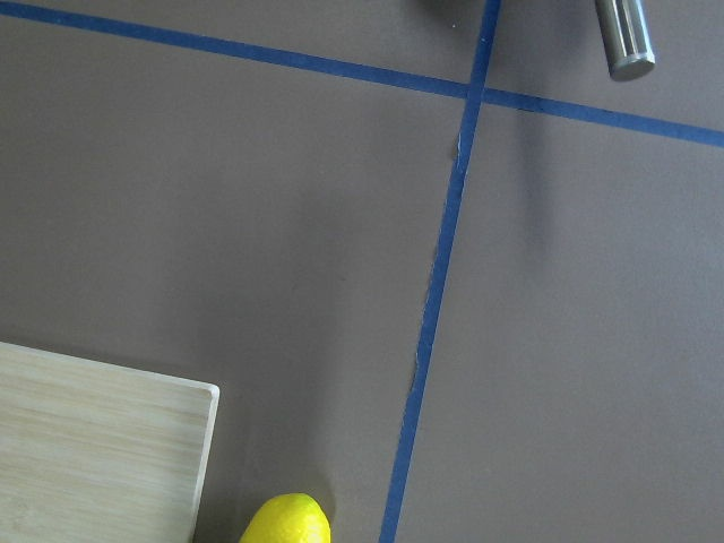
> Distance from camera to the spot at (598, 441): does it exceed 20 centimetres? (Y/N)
Y.
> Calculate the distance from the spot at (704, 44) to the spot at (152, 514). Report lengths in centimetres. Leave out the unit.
48.0
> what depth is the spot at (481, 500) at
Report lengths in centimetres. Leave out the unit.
34.5
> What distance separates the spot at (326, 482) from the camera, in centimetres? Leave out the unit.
34.8
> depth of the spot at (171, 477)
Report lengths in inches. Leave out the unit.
13.5
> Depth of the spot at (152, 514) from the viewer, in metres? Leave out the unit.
0.342
